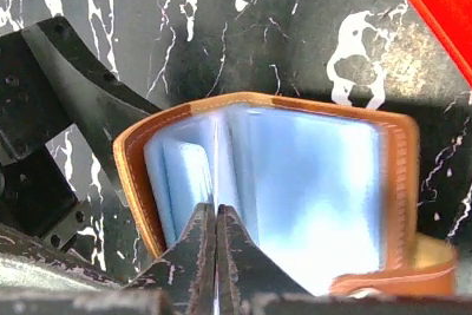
Which way must you shift to be aligned with the brown wallet @ (419, 263): left or right?
Right
